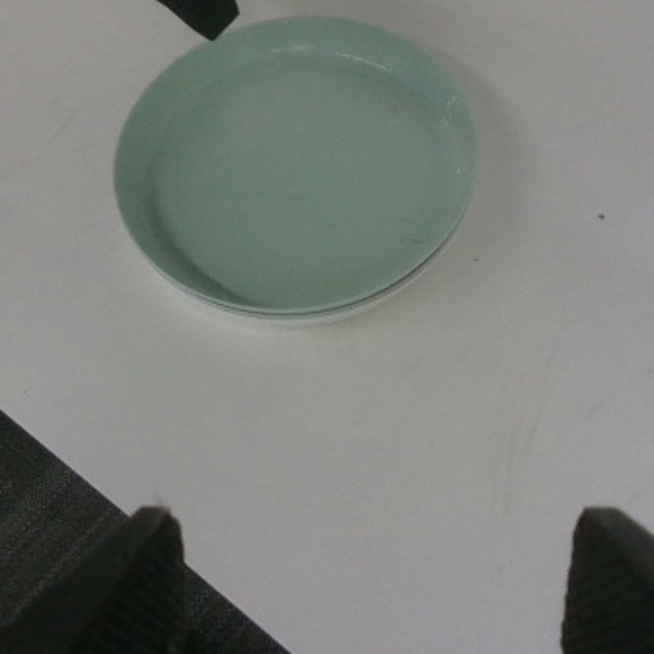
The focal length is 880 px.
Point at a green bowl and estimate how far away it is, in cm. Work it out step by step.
Pixel: (296, 168)
Edges: (115, 166), (473, 166)
Size in the image = 473 − 115 = 358 px
True size ≈ 18.4 cm
Distance from the camera = focal length × true size / size in the image = 880 × 18.4 / 358 = 45.2 cm
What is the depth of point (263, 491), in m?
0.394
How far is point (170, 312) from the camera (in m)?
0.441
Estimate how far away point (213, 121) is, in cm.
48.4
